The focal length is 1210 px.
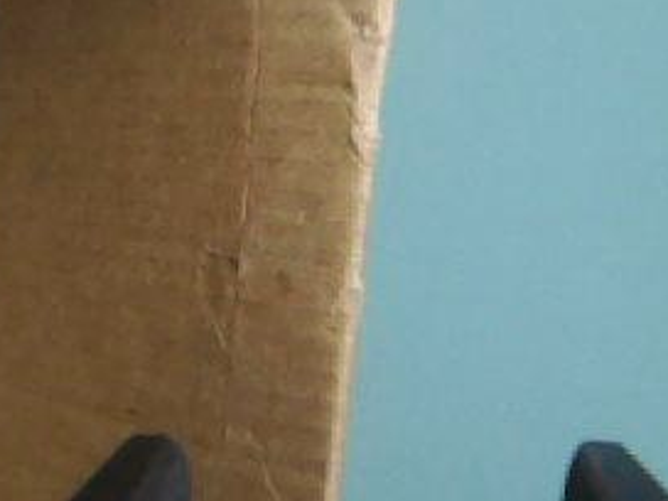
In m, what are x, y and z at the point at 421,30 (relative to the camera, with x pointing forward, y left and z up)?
(0.294, -0.021, 0.054)

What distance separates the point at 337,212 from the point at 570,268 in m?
0.14

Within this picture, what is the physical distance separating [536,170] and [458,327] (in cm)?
4.5

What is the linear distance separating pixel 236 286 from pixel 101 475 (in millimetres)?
81

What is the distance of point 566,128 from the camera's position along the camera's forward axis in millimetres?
306

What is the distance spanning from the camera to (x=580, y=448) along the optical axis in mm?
115

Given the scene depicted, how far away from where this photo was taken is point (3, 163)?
0.25 metres

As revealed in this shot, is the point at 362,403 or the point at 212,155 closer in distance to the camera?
the point at 212,155

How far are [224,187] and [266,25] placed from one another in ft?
0.09

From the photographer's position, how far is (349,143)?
17.5cm

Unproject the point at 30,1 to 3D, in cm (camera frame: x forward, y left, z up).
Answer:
(23.8, 5.9, 4.9)

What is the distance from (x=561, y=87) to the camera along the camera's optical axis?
1.003 feet

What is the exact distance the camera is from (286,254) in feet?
0.60

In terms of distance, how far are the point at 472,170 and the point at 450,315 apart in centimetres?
3.6

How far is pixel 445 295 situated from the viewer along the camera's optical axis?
0.30 m

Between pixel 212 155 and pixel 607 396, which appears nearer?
pixel 212 155

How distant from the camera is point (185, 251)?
0.20 metres

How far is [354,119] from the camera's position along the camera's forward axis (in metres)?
0.17

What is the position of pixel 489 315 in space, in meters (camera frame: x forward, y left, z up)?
(0.302, -0.039, -0.016)

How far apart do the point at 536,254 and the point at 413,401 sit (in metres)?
0.05
